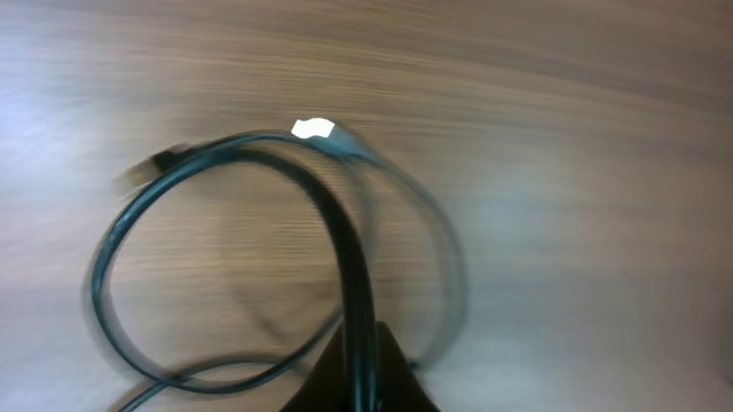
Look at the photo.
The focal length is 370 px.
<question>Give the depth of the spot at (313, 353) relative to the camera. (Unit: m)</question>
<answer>0.254 metres</answer>
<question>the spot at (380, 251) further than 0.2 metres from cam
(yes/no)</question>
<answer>yes</answer>
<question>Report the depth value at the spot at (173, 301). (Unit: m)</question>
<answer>0.222 metres</answer>
